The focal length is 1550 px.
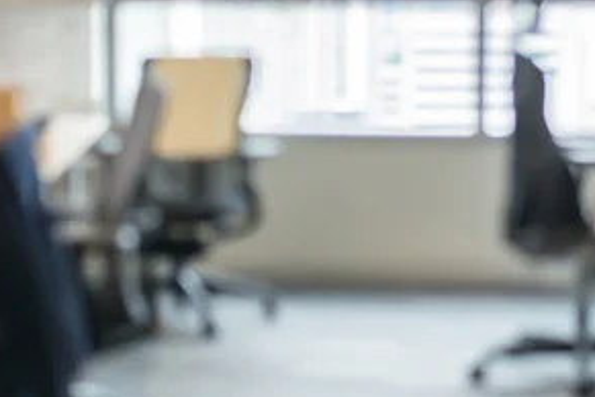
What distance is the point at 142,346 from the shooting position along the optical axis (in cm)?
554

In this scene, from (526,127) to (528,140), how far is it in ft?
0.13

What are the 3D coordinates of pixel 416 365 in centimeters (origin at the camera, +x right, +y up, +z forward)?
(40, -57, 526)

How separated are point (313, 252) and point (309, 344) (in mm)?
992

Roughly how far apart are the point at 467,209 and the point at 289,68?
3.18ft

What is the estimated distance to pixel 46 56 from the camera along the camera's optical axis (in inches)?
257

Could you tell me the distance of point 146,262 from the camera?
223 inches

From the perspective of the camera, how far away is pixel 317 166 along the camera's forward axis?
6.47 m

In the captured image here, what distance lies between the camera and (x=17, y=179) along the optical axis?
2593mm

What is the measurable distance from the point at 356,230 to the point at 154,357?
1.36m

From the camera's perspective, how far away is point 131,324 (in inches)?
156

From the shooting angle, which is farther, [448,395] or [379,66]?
[379,66]

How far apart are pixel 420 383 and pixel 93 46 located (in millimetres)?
2280

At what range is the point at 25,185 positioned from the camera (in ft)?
8.74

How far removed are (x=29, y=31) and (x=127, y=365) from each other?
182 cm

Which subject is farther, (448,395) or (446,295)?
(446,295)

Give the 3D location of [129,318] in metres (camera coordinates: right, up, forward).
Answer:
(-0.42, -0.30, 3.95)

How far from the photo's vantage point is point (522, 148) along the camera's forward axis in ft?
15.7

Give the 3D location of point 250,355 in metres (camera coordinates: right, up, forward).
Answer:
(-0.16, -0.55, 5.43)

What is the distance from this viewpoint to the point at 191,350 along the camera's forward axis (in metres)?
5.50
